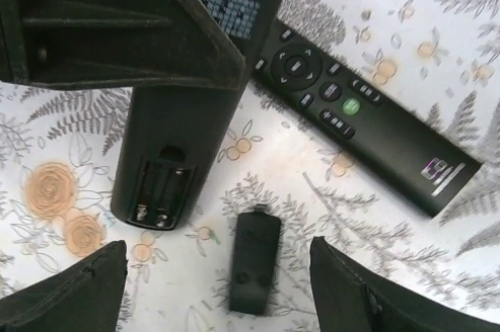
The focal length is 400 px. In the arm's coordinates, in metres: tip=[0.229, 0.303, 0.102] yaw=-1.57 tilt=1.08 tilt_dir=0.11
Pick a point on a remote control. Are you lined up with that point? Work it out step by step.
Remote control: at (411, 157)
Going straight down, the gripper lands at: (247, 260)
Error right in the image ~ 0.088 m
Error up in the image ~ 0.053 m
Image right, in the arm's axes = (cos(yaw), sin(yaw)) = (cos(-1.57), sin(-1.57)) = (0.001, -1.000)
Image up, in the arm's axes = (-sin(yaw), cos(yaw)) = (1.000, 0.001)
Move = error right * image right + error up * image up = 0.088 * (0.001, -1.000) + 0.053 * (1.000, 0.001) = (0.053, -0.088) m
New position = tip + move = (0.229, 0.303) + (0.053, -0.088) = (0.282, 0.215) m
Distance to move = sqrt(0.053**2 + (-0.088)**2) = 0.103 m
Lined up (within 0.02 m)? 0.103 >= 0.02, so no
